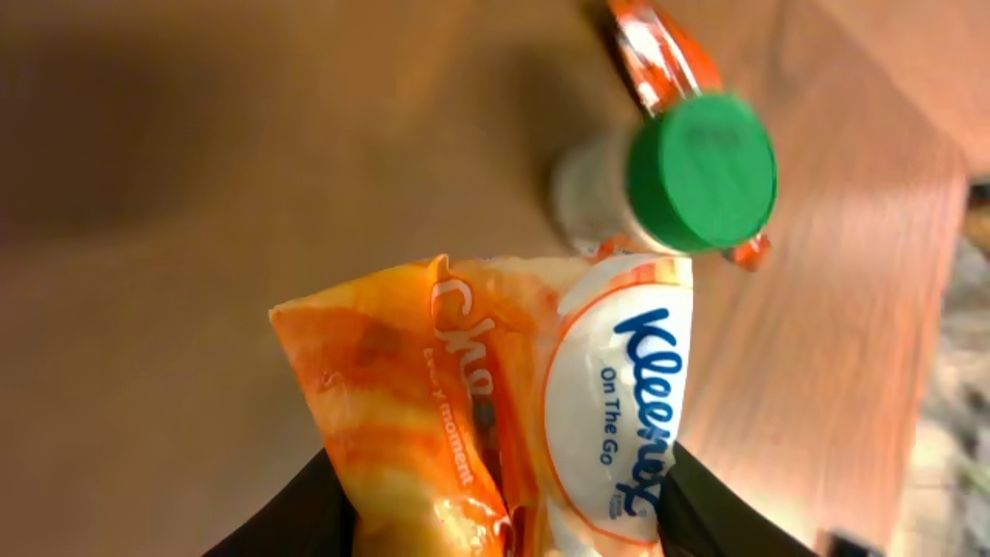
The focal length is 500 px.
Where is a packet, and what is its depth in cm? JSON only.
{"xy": [506, 361], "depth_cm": 7.0}
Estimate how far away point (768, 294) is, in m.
0.337
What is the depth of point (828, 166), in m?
0.372
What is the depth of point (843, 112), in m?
0.384
